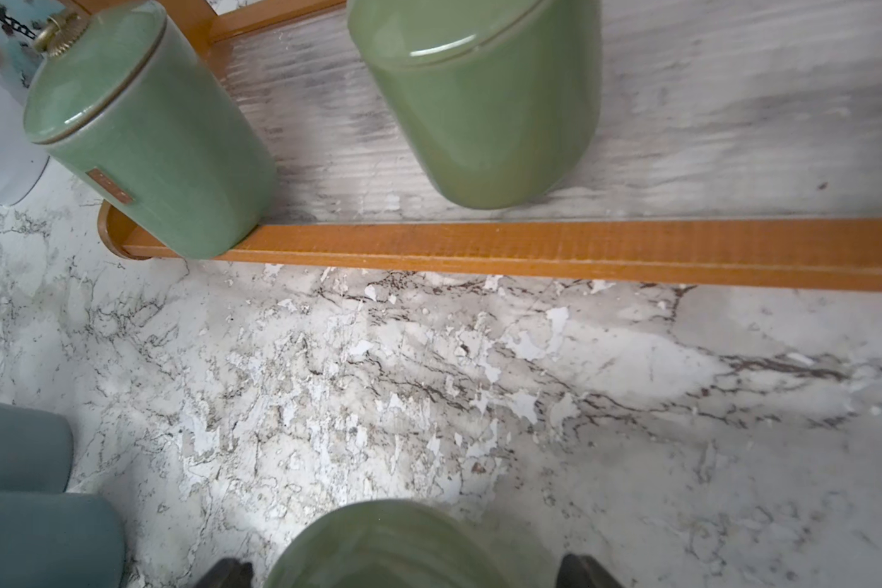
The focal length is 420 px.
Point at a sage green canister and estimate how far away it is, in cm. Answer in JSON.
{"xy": [479, 43], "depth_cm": 11.0}
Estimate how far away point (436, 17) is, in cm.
11.2
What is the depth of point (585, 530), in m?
0.147
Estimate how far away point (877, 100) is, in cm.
14.4
